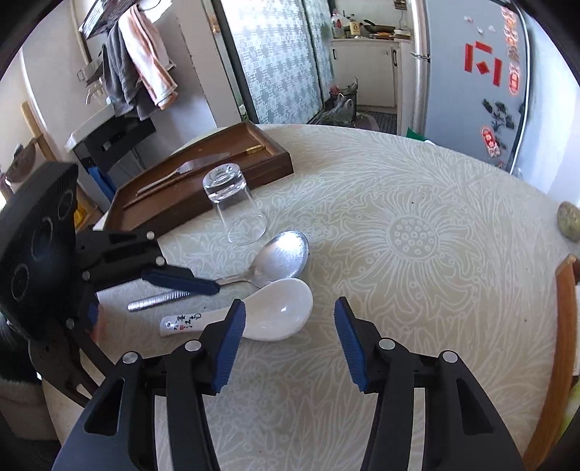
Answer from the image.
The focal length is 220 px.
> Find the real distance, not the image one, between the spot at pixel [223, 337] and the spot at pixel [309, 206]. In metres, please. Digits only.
0.156
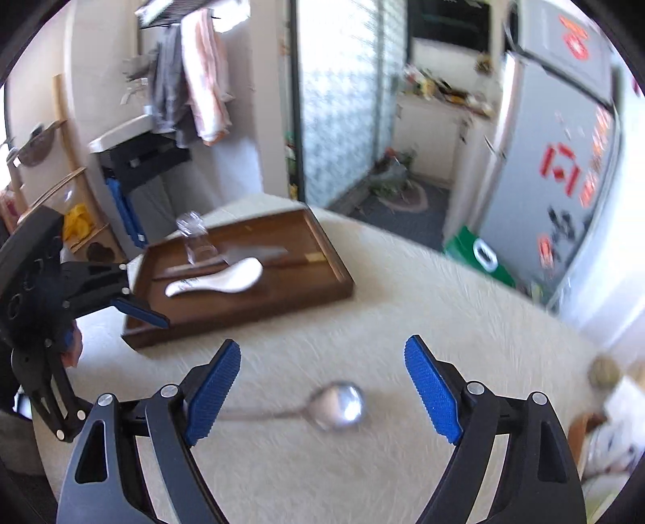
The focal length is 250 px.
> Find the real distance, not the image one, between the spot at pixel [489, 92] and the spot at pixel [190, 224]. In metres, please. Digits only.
2.334
